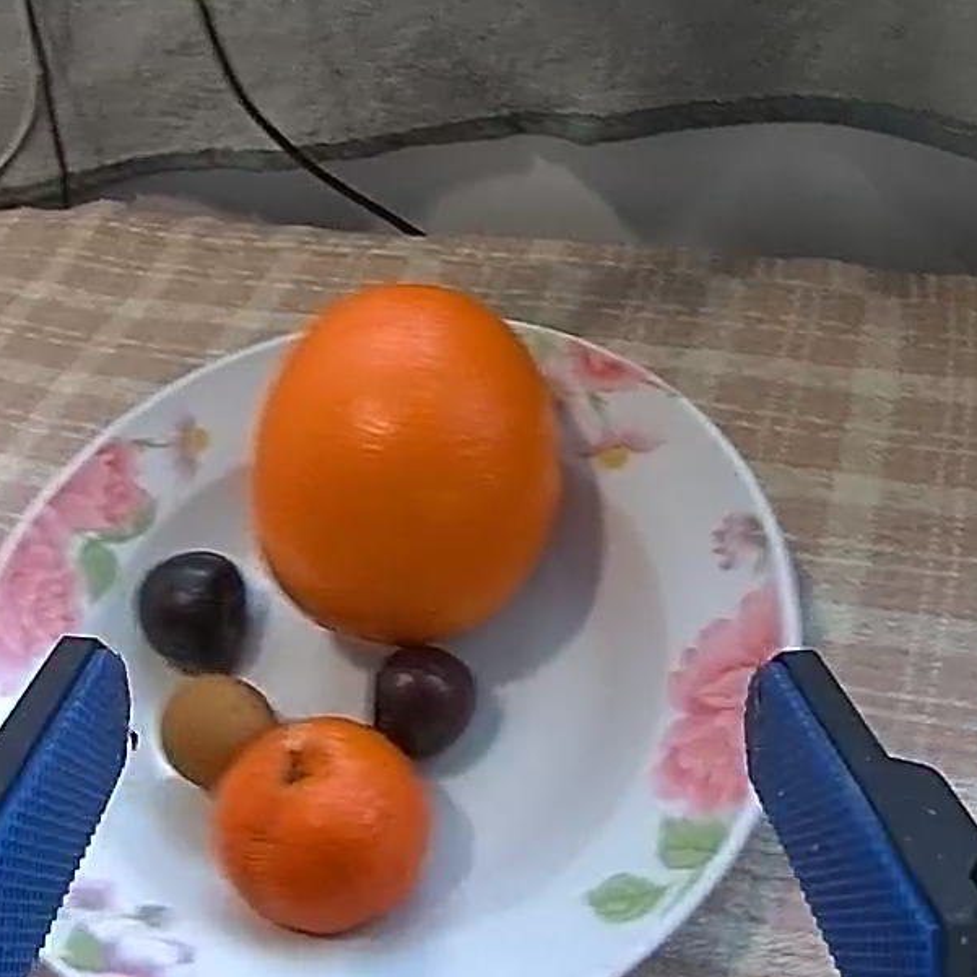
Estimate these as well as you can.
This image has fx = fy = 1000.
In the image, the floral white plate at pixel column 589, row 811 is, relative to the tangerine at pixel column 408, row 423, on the right.
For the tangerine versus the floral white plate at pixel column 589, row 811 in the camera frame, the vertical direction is up.
